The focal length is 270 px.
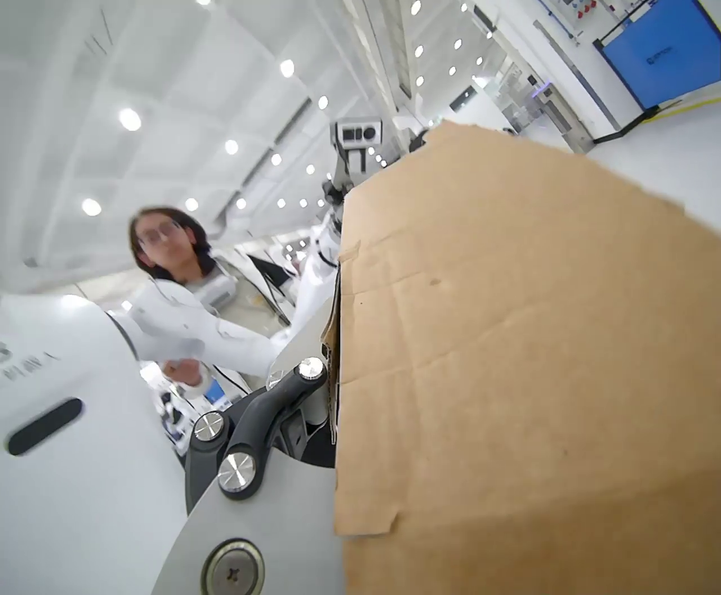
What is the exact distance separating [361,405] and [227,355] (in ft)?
1.72

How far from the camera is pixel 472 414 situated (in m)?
0.05

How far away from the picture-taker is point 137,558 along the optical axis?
262 mm

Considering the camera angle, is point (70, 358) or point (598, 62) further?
point (598, 62)

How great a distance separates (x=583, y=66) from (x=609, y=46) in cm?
29.3

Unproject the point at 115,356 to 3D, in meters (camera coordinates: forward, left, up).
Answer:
(0.328, 0.277, -0.075)

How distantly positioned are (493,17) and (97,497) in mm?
4852

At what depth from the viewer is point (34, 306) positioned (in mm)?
287

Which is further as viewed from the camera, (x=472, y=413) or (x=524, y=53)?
(x=524, y=53)

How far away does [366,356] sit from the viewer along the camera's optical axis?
68mm

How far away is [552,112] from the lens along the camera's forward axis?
129.99 inches

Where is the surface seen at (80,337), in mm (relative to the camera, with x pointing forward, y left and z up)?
(304, 298, -49)

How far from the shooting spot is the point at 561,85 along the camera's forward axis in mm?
2957

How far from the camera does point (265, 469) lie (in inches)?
2.46

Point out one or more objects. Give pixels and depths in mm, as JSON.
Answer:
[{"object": "carton", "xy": [525, 349], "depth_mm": 55}]

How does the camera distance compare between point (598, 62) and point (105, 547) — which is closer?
point (105, 547)

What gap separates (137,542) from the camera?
10.58 inches

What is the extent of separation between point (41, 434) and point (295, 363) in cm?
31.4
